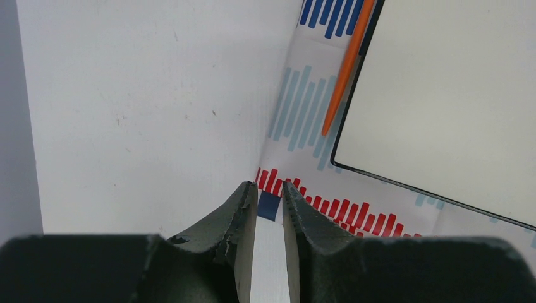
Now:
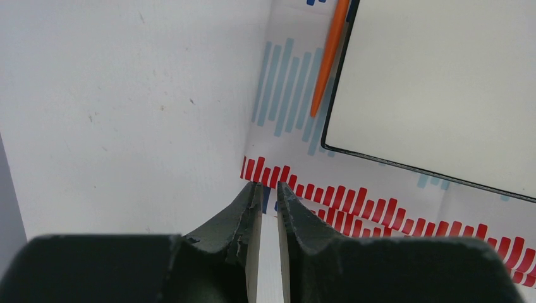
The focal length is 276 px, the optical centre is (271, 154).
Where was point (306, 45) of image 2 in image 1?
[322, 72]
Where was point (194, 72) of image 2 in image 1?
[219, 88]
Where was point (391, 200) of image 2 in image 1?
[391, 215]
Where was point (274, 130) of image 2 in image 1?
[287, 146]
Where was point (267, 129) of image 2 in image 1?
[281, 144]
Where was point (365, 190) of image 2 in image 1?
[367, 205]
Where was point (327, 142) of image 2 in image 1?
[335, 159]
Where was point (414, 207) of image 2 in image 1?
[411, 224]
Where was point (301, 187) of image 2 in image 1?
[310, 198]
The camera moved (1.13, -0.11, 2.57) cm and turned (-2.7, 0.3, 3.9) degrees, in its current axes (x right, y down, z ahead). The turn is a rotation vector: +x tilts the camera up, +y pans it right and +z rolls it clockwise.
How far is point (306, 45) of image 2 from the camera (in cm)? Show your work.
In image 1: (322, 72)
Lens distortion: small
Corrected for the turn = (322, 72) rotated by (2.7, -0.3, -3.9) degrees = (315, 54)
Shift in x = 315 - 306 = 9 px, too small to triangulate
Estimated depth ~ 22.4 cm
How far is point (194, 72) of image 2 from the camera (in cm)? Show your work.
In image 1: (219, 88)
Lens distortion: small
Corrected for the turn = (219, 88) rotated by (2.7, -0.3, -3.9) degrees = (212, 78)
Shift in x = 212 - 194 = 18 px
Pixels from centre = 212 - 271 = -59 px
Depth = (focal length * move right - pixels from centre * move ahead) / shift = (276 * 1.13 - (-59) * 2.57) / 18 = (311.88 - (-151.63)) / 18 = 463.51 / 18 = 25.8 cm
